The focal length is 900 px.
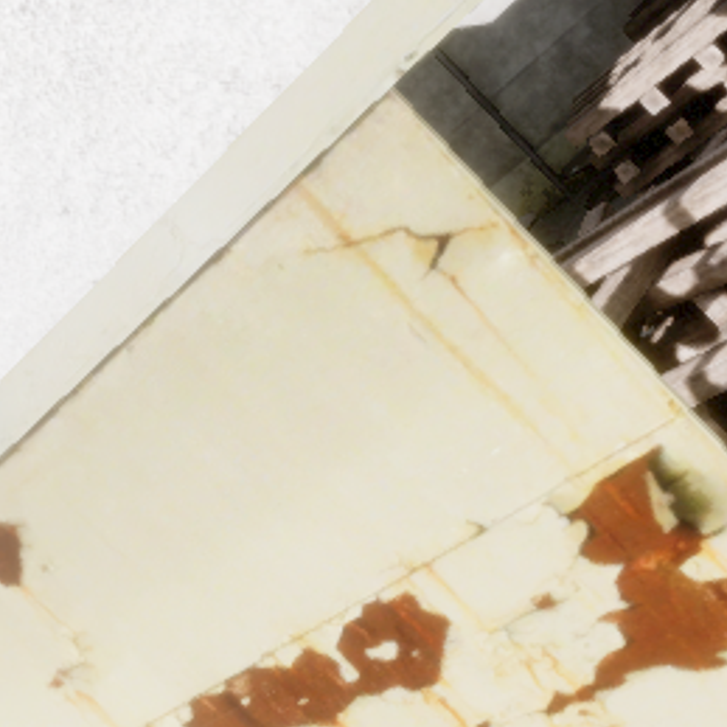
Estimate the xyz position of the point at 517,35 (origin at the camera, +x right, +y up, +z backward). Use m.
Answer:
(2.89, 6.27, -16.46)

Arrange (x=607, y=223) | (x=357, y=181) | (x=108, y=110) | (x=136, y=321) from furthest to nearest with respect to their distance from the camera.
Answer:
1. (x=607, y=223)
2. (x=136, y=321)
3. (x=108, y=110)
4. (x=357, y=181)

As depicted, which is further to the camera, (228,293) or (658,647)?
(658,647)

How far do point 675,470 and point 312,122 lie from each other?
0.80 metres

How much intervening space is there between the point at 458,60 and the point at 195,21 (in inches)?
654

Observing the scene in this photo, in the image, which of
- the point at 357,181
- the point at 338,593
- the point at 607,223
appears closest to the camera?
the point at 357,181

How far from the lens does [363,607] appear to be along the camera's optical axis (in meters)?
1.84

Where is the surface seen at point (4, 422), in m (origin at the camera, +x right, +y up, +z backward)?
(-0.76, -0.11, -1.88)

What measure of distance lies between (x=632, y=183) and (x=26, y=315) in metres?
10.5

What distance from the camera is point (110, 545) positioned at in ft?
6.43

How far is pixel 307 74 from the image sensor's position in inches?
53.1

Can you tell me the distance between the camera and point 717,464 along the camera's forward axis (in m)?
1.50

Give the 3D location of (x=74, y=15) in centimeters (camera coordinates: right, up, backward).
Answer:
(-50, 60, -143)

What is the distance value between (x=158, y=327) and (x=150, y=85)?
45 cm

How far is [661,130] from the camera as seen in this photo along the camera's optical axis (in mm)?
11770

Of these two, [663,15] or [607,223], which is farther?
[663,15]

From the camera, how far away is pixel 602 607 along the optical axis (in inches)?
66.5

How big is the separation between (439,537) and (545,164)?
1674 cm

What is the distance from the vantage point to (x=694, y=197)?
665cm

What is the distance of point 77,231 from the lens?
1.64 metres

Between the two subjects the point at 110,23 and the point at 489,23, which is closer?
the point at 110,23

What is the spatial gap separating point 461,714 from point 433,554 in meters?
0.38

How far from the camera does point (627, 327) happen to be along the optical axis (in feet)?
25.6
